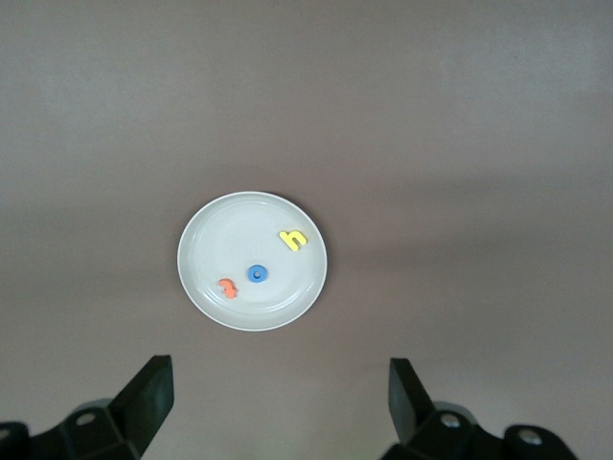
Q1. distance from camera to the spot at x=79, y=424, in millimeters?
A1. 102 millimeters.

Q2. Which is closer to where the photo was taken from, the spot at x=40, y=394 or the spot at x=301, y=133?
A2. The spot at x=301, y=133.

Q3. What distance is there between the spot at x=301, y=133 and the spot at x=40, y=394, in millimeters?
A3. My estimate is 564 millimeters.

